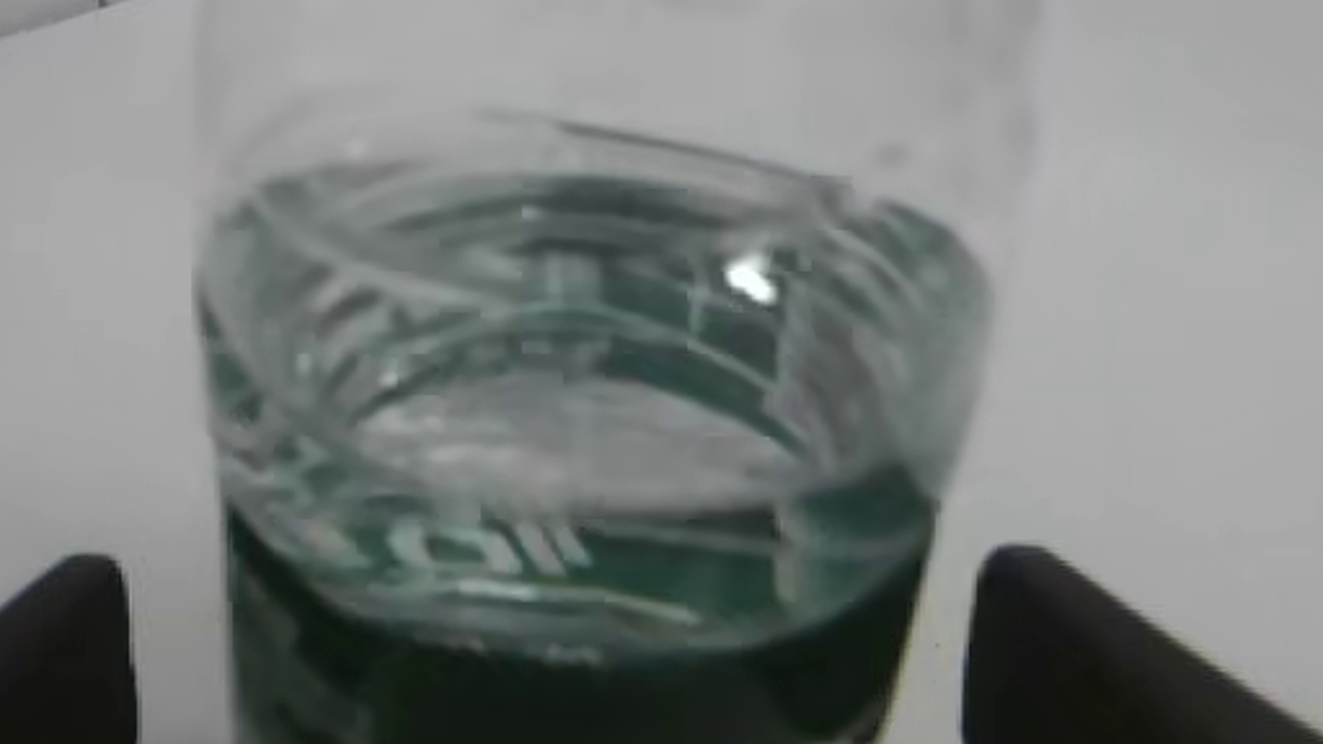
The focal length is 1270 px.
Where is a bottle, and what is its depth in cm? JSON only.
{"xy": [621, 1], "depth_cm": 43.4}
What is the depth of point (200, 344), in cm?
24.4
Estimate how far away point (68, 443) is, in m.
0.21
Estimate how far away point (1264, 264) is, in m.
0.29
